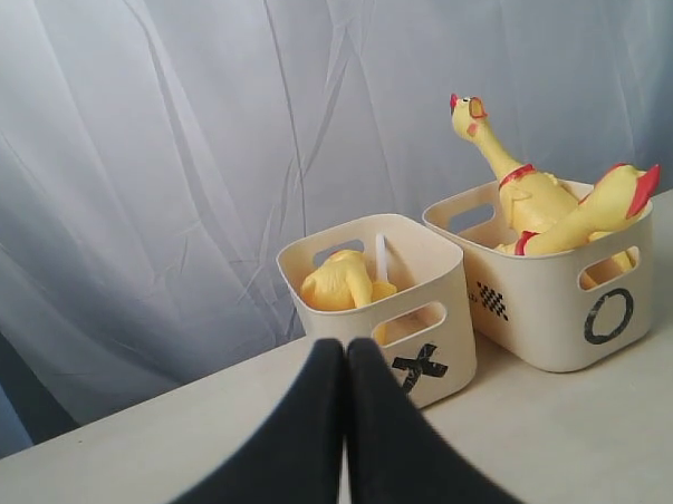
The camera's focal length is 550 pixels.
Measured from the camera, the closer of the spot at pixel <505, 118> and the spot at pixel <313, 292> is the spot at pixel <313, 292>.
Along the camera's viewing axis, the spot at pixel <311, 205> is 89.0 centimetres out.
Of the spot at pixel <346, 329> and the spot at pixel <68, 21>, the more remote from the camera is the spot at pixel <68, 21>.
Going straight from the spot at pixel <313, 292> to the spot at pixel <311, 205> covers 27.6 centimetres.
Checking the spot at pixel <101, 293> against the spot at pixel <660, 277>, the farther from the camera turns out to be the spot at pixel <101, 293>.
